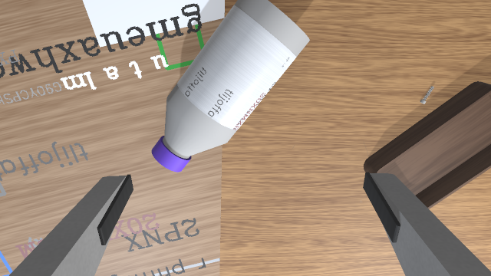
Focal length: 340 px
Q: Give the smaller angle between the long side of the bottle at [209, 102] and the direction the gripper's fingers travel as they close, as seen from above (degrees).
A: about 51°
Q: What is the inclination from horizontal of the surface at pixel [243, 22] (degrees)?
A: about 40°
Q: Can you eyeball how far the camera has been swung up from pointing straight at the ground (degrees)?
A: about 22°
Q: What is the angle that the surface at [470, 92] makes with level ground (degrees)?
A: about 90°
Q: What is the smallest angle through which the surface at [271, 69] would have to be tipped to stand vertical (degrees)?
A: about 59°
